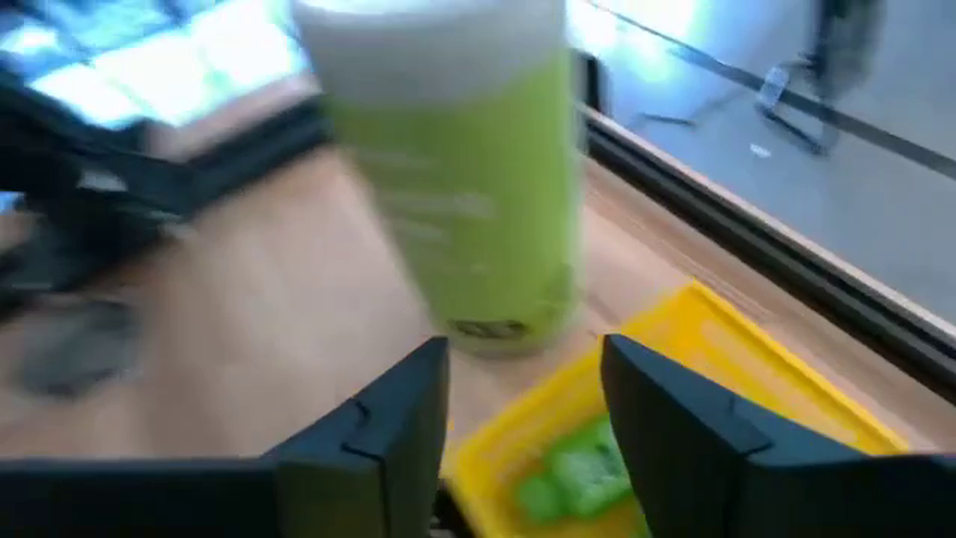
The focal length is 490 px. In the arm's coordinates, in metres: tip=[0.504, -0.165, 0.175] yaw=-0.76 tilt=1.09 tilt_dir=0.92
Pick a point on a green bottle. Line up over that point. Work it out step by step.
Green bottle: pixel (575, 477)
Spot straight below the gripper: (576, 501)
Gap right in the image ≈ 0.001 m
Gap up in the image ≈ 0.009 m
Image right, in the arm's axes = (cos(yaw), sin(yaw)) = (cos(-0.76), sin(-0.76)) = (0.725, -0.689)
Image up, in the arm's axes = (-sin(yaw), cos(yaw)) = (0.689, 0.725)
Move = gap right × image right + gap up × image up = 0.001 × (0.725, -0.689) + 0.009 × (0.689, 0.725) = (0.007, 0.006) m
New position = tip + move = (0.504, -0.165) + (0.007, 0.006) = (0.511, -0.159) m
Length of the move = √(0.007² + 0.006²) = 0.009 m
Already lined up (within 0.02 m)? 0.009 < 0.02, so yes
